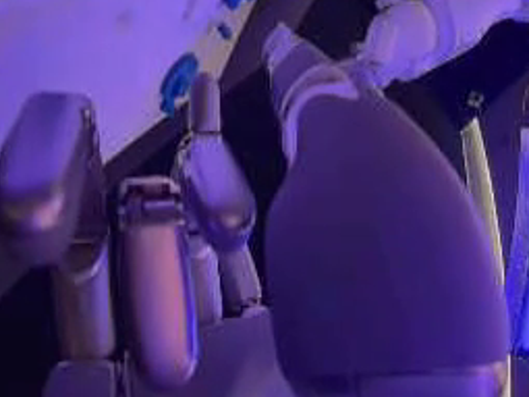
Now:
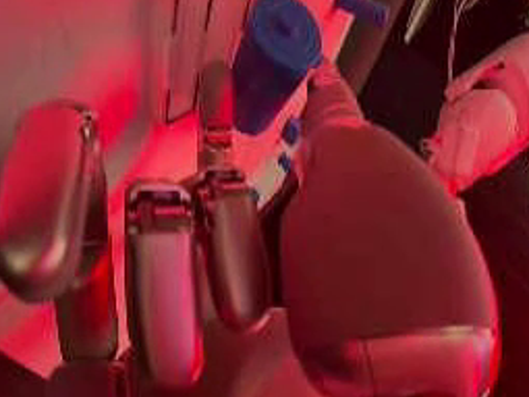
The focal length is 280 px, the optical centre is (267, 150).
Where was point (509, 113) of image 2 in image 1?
[431, 27]
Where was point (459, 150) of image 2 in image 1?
[384, 46]
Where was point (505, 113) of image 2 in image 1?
[427, 26]
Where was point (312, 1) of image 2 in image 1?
out of view
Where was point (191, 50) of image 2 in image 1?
out of view
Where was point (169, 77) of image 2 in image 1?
out of view
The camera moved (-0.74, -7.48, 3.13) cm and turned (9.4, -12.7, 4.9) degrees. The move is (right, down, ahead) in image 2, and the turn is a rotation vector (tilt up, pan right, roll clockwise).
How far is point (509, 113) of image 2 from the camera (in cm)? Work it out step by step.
Same point in image 1: (431, 27)
Lens distortion: too large to triangulate
Depth ≈ 27.8 cm
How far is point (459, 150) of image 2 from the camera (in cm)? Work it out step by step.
Same point in image 1: (384, 46)
Lens distortion: too large to triangulate
Depth ≈ 29.8 cm
